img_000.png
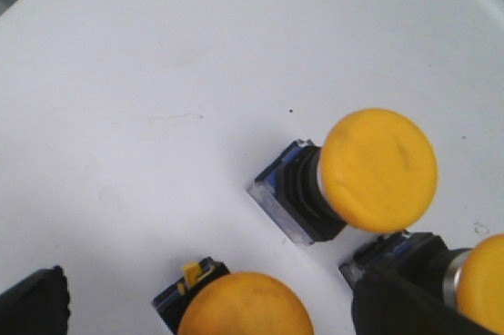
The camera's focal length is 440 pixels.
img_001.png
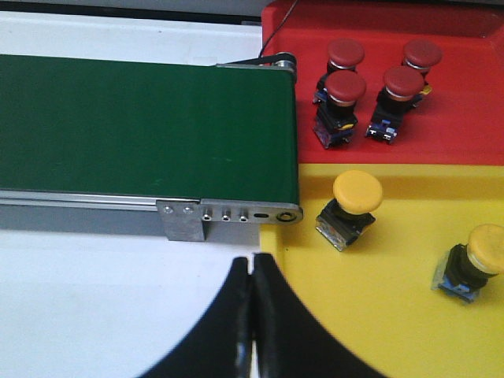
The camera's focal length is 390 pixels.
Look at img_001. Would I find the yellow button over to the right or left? Right
